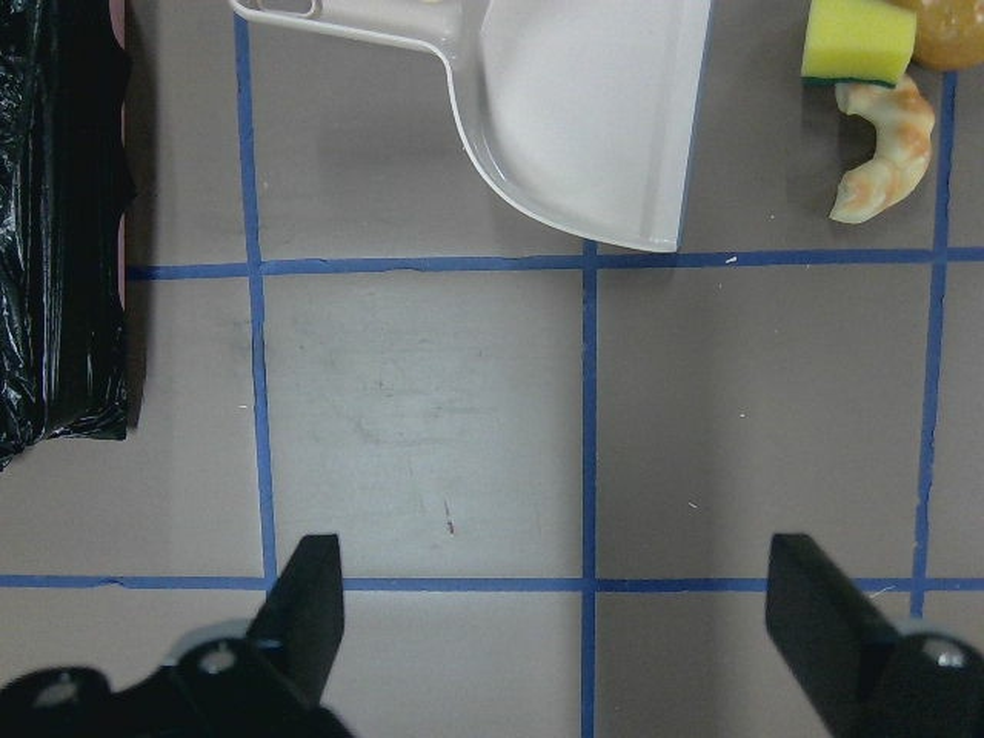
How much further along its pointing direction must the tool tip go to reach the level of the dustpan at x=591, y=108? ~36.3 cm
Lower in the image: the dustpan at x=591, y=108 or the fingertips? The fingertips
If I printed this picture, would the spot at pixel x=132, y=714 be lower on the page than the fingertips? Yes
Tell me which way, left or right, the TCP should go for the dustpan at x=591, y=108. Right
